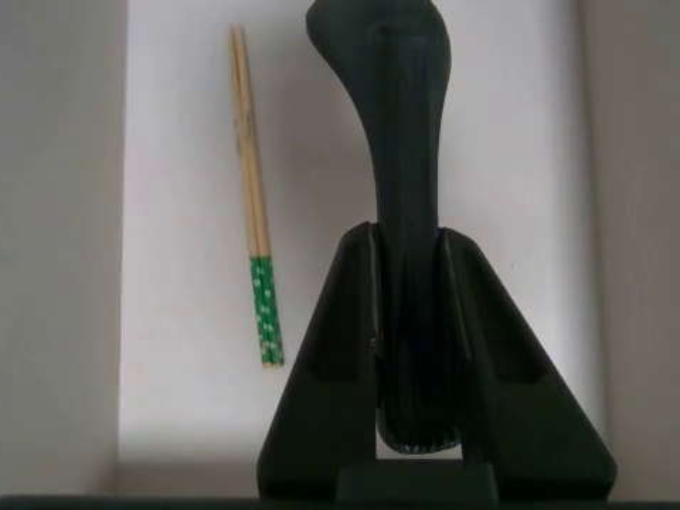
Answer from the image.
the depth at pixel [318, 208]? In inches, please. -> About 11.3 inches
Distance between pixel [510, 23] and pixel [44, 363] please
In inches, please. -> About 13.0 inches
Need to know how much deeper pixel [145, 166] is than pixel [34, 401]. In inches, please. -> About 2.4 inches
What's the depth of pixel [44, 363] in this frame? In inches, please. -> About 9.6 inches
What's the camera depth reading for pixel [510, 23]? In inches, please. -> About 11.2 inches
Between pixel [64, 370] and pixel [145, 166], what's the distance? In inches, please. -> About 5.0 inches
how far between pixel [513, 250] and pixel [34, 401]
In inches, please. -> About 10.9 inches
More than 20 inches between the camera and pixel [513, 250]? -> No
